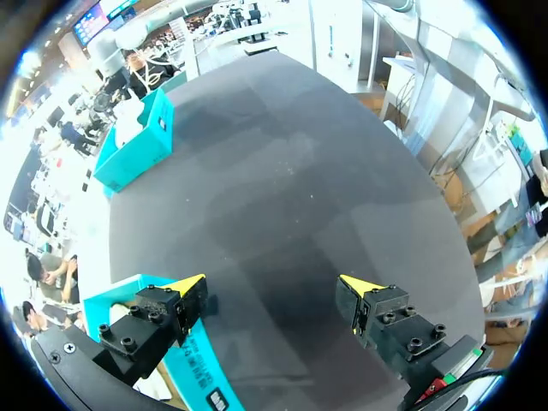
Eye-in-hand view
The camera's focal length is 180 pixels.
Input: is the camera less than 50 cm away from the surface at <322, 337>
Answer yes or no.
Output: yes
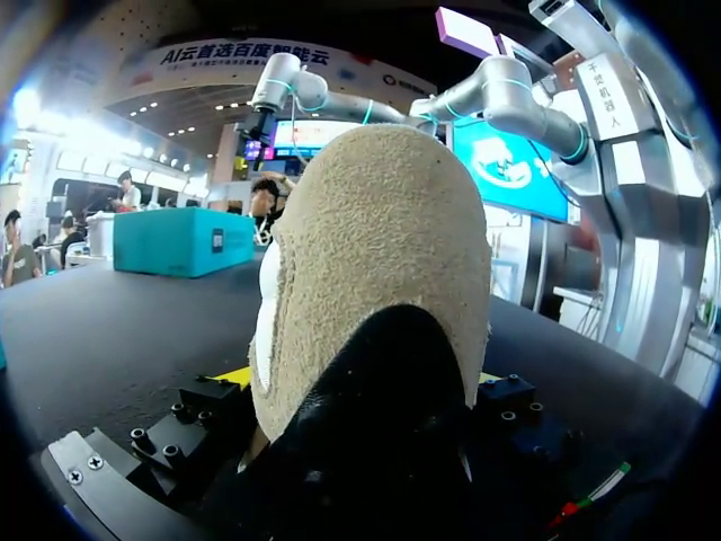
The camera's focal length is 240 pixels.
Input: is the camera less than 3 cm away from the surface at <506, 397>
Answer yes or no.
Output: no
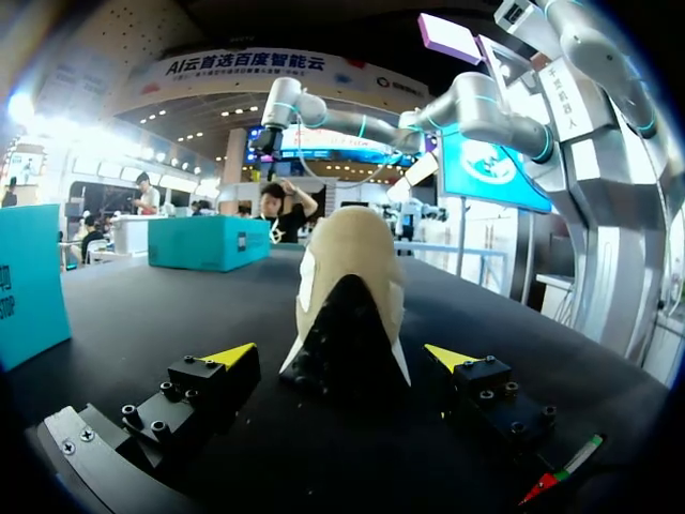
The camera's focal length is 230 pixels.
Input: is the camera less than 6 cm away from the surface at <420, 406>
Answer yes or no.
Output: no
